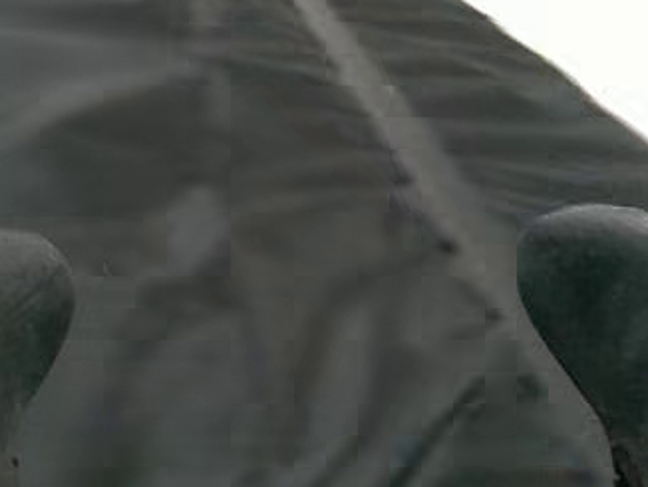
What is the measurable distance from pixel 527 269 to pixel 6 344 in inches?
2.46

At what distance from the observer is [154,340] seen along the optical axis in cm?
20.9

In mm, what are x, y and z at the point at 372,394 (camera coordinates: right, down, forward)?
(11, 37, 208)

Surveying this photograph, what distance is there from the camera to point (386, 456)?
0.632ft

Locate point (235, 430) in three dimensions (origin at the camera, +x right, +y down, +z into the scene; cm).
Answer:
(-2.1, 4.3, 19.1)

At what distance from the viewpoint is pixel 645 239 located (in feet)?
0.287

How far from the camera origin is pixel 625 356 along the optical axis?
0.086 meters

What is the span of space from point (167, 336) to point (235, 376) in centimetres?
2.2

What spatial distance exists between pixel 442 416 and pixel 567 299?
0.115 metres

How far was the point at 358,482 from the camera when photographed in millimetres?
185

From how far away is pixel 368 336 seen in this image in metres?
0.227

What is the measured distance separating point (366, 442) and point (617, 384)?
0.113 m

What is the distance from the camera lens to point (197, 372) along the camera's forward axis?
20.3 cm

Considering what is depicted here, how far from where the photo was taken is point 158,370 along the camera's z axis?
201 mm

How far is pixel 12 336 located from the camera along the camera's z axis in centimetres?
7.9

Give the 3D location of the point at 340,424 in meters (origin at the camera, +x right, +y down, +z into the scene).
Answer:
(0.003, 0.043, 0.198)

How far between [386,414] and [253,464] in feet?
0.121
